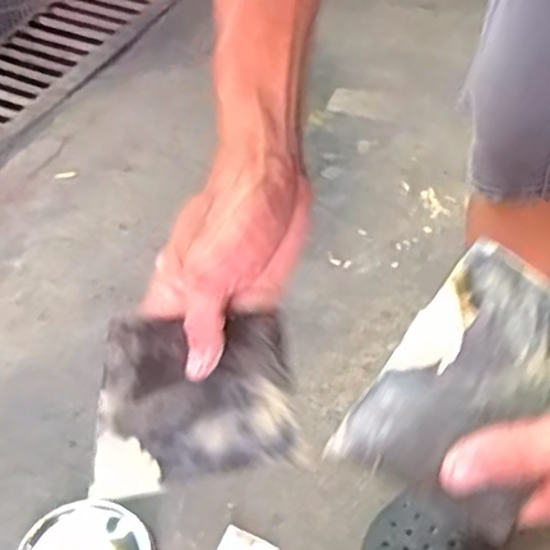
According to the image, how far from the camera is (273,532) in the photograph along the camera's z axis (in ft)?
2.671

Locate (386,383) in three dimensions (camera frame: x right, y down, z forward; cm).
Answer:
(5.1, 5.1, 35.6)

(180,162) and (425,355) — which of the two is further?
(180,162)

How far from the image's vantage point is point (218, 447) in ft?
1.470

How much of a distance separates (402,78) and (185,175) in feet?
1.816

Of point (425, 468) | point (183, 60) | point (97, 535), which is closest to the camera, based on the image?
point (425, 468)

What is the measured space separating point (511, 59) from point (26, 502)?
2.171ft

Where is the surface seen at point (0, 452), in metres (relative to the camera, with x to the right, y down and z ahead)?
(-0.333, 0.213, 0.895)

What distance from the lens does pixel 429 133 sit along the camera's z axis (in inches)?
55.01

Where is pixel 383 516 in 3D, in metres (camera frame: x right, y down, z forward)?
(0.115, 0.254, 0.790)

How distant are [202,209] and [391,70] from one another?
126.3 cm

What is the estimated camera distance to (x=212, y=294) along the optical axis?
40.7cm

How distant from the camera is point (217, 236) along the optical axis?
0.403 meters

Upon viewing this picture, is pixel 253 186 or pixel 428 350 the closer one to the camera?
pixel 428 350

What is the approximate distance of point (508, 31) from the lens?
53.2 centimetres

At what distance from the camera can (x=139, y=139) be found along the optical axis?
1397mm

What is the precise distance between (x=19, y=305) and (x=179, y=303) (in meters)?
0.733

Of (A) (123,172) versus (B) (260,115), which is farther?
(A) (123,172)

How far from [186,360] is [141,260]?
697 millimetres

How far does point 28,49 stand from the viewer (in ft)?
5.591

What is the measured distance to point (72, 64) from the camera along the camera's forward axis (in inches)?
65.48

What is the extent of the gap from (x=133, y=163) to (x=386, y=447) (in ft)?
3.528

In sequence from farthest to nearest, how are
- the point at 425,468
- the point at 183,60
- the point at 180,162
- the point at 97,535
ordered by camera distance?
1. the point at 183,60
2. the point at 180,162
3. the point at 97,535
4. the point at 425,468
